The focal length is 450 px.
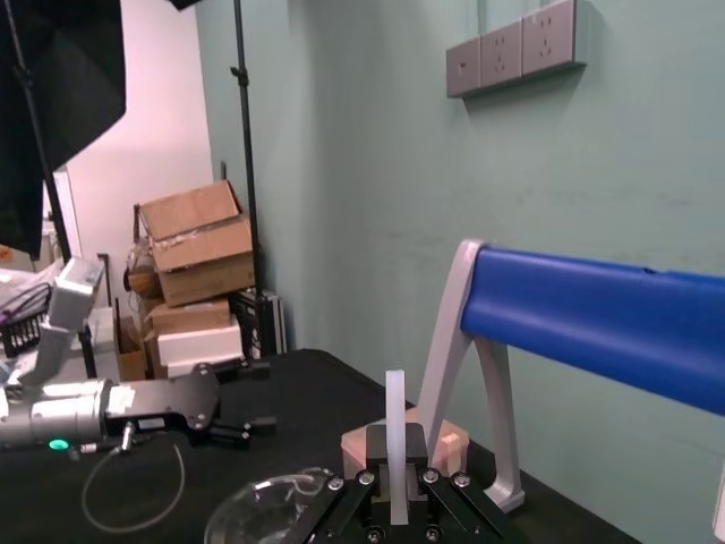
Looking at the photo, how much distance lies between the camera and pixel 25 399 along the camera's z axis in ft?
1.231

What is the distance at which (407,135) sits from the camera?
39.93 inches

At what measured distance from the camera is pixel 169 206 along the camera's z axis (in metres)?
1.753

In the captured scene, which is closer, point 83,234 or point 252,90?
point 252,90

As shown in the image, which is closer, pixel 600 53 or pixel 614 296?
pixel 614 296

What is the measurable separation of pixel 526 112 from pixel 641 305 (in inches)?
22.77

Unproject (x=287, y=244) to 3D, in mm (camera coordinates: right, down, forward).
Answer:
(-308, -135, 1724)

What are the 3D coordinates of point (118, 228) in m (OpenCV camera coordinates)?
(-1.363, -0.279, 2.429)

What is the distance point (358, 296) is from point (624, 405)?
0.776m

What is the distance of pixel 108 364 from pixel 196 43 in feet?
6.437

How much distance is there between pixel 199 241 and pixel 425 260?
1.099 m

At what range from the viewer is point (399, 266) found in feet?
3.651

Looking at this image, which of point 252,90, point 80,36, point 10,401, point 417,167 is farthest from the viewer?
point 252,90

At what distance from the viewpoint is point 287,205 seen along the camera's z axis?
167.0cm

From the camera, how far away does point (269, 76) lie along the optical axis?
5.395 feet

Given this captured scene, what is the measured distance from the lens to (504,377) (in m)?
0.402

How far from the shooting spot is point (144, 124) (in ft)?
7.819

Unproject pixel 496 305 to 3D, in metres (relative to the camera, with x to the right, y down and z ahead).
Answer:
(0.097, 0.020, 0.335)

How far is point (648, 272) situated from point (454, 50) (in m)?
0.676

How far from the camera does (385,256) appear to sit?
1.157 metres

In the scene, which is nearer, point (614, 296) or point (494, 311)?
point (614, 296)

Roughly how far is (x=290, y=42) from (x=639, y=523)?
5.059ft

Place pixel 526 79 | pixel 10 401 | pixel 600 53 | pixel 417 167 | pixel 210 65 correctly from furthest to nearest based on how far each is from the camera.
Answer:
pixel 210 65
pixel 417 167
pixel 526 79
pixel 600 53
pixel 10 401
